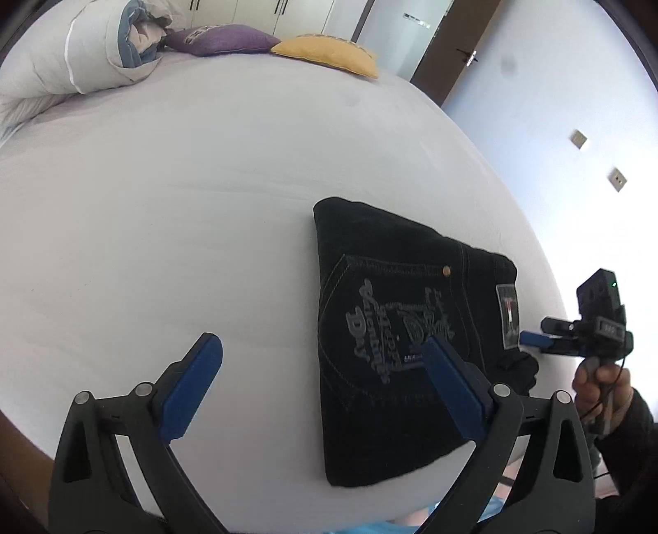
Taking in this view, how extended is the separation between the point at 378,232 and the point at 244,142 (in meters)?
0.26

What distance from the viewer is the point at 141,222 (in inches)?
8.48

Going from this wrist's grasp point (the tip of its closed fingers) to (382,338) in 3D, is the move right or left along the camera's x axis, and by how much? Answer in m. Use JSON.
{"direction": "right", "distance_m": 0.044}

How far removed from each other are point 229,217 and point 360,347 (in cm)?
18.6

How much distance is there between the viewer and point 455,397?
3.12 inches

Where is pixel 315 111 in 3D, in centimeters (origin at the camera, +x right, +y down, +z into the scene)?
(-2.6, -34.1, 47.1)

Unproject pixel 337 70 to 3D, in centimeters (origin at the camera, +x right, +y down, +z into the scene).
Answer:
(3.9, -81.1, 79.6)

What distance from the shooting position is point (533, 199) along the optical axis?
3.774 ft

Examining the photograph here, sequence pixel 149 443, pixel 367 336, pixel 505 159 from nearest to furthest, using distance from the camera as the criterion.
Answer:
1. pixel 149 443
2. pixel 367 336
3. pixel 505 159

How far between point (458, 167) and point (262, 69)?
0.65m

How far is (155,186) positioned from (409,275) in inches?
12.05

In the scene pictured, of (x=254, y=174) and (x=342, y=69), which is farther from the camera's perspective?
(x=342, y=69)

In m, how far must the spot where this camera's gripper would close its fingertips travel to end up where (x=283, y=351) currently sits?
0.08

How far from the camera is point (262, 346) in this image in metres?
0.19

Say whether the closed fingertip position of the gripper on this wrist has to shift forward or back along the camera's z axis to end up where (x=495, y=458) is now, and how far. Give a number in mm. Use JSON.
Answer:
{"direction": "back", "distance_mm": 91}

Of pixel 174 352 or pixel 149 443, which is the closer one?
pixel 149 443

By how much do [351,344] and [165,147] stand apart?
36.6cm

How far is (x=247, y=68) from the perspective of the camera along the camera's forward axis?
57.0cm

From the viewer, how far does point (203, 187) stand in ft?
0.87

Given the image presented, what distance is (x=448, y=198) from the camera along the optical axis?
1.369ft

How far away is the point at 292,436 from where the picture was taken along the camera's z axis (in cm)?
15.7

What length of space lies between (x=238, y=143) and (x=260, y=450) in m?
0.38

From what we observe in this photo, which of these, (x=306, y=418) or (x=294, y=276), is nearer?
(x=306, y=418)

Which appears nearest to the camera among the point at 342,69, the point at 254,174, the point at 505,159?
the point at 254,174

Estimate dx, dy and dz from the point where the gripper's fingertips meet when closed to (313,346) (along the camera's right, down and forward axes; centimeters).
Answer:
(-1.1, 2.8, 7.4)

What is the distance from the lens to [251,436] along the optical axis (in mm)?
147

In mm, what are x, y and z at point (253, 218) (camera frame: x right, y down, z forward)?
(-79, -56, 262)
